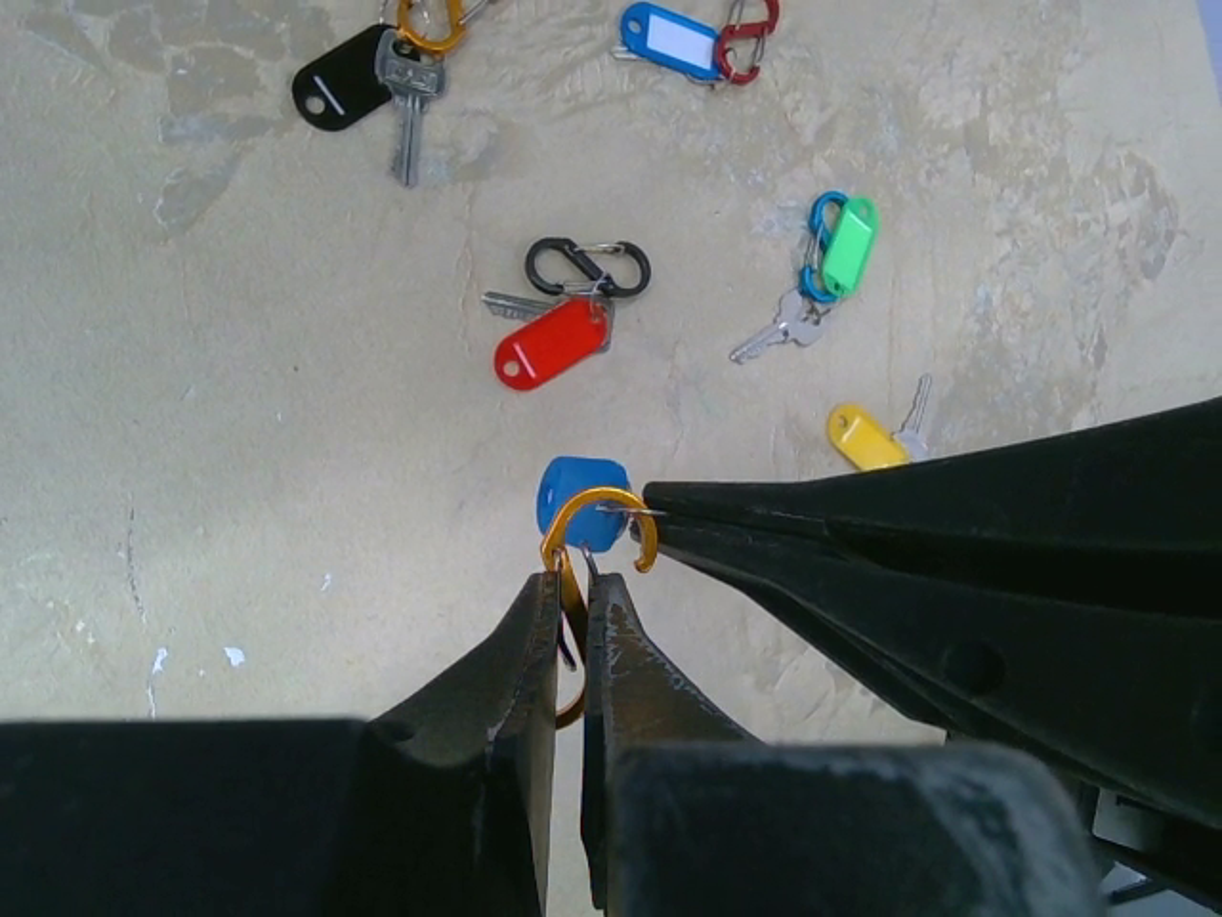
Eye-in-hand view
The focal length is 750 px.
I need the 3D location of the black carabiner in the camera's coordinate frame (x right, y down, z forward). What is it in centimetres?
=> (-0.8, -7.0, 29.0)
